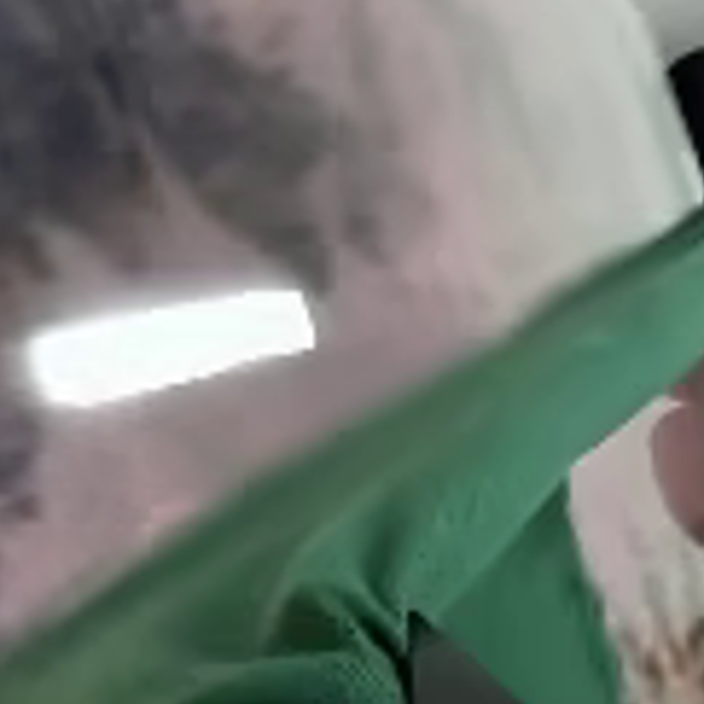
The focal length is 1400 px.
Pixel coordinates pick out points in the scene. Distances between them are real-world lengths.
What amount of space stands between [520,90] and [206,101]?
369 mm

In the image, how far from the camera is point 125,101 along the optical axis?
2.033 feet

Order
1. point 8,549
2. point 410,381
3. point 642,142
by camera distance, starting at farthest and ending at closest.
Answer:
point 642,142 > point 410,381 > point 8,549

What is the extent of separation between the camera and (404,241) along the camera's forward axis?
779 mm

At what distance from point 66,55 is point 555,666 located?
0.417m

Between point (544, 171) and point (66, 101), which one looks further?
point (544, 171)

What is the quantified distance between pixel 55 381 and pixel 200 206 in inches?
5.53

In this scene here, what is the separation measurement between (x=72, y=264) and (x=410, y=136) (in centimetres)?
31.3

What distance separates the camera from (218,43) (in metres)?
0.692

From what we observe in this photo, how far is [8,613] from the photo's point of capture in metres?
0.475

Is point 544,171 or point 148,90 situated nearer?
point 148,90

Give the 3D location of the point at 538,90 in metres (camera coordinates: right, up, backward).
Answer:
(0.132, 0.186, -1.006)

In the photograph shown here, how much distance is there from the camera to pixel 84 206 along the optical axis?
0.576 m

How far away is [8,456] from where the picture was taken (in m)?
0.496

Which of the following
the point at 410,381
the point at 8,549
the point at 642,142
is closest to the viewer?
the point at 8,549

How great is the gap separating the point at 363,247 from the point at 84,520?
27.4 centimetres

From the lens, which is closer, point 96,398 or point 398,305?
point 96,398

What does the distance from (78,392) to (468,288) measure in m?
0.341

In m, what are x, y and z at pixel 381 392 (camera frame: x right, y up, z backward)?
(0.015, -0.021, -0.713)

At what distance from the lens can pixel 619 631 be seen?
2.806ft

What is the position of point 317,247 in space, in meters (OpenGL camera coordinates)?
(-0.017, 0.052, -0.705)

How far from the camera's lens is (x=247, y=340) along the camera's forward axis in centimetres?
63.3

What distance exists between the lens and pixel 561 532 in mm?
825
